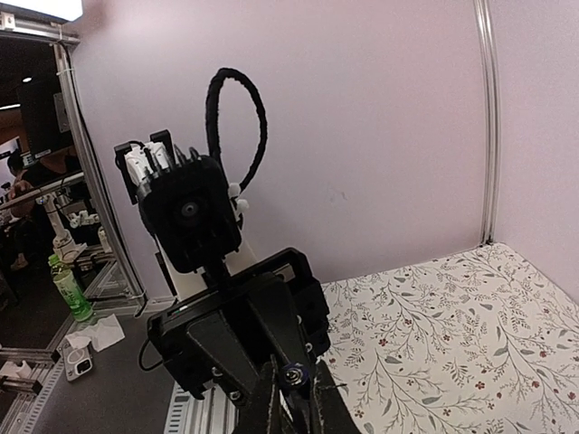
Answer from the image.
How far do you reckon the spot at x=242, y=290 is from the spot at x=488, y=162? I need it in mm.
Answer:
around 827 millimetres
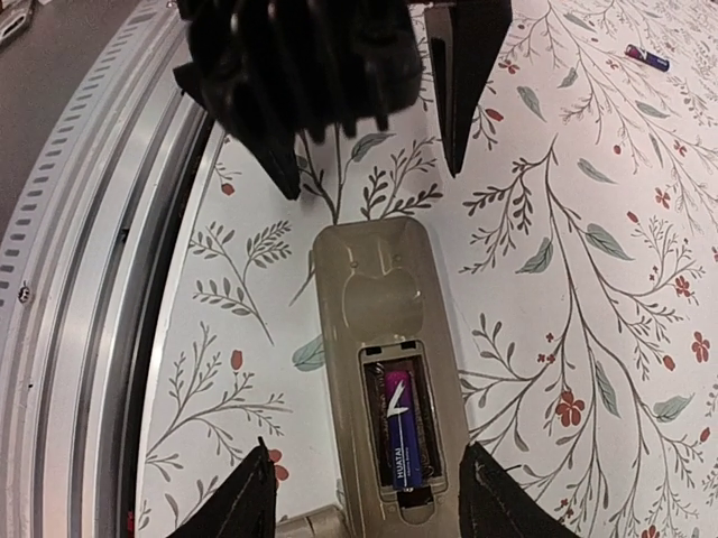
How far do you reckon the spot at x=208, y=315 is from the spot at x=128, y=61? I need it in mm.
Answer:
around 232 millimetres
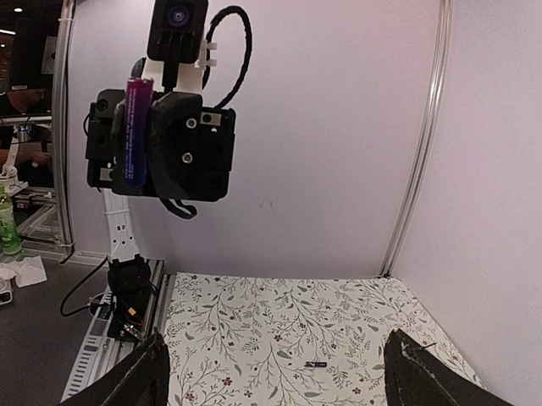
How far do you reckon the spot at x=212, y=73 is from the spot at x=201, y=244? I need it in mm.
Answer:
around 462 millimetres
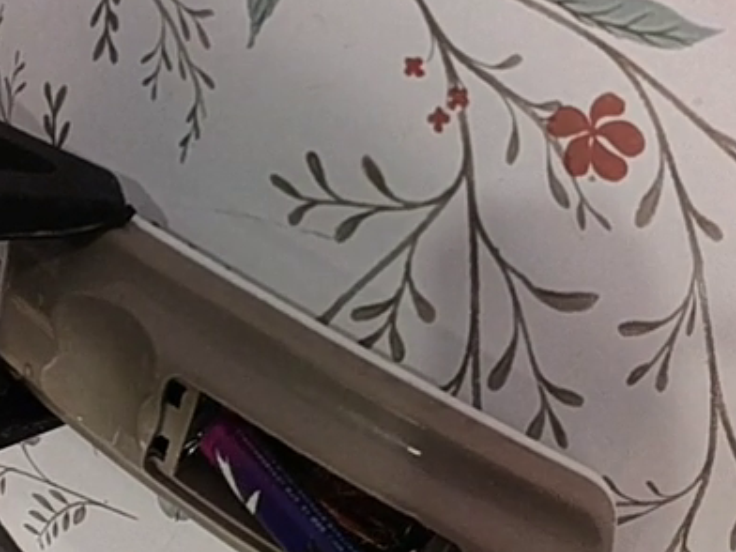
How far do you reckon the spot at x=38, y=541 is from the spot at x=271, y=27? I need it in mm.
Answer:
around 154 millimetres
